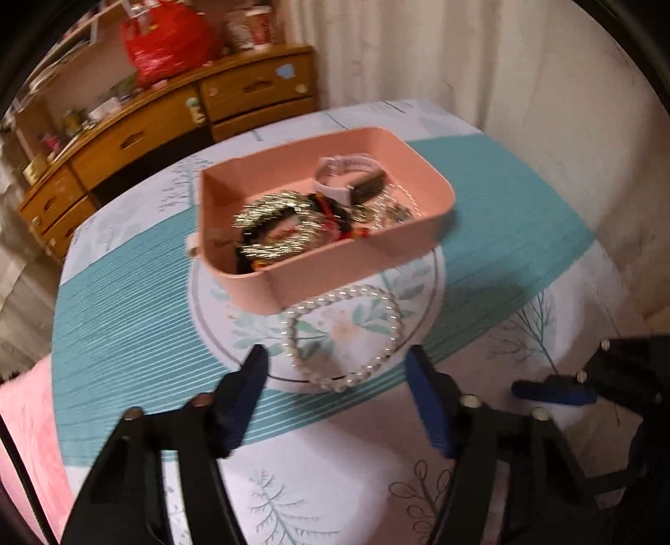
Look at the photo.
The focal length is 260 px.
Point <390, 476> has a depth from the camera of 11.5cm.
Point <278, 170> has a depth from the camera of 21.9cm.
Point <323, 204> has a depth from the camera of 19.5cm.
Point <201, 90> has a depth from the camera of 50.4cm.
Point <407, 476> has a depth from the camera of 11.4cm.
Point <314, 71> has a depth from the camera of 58.9cm.
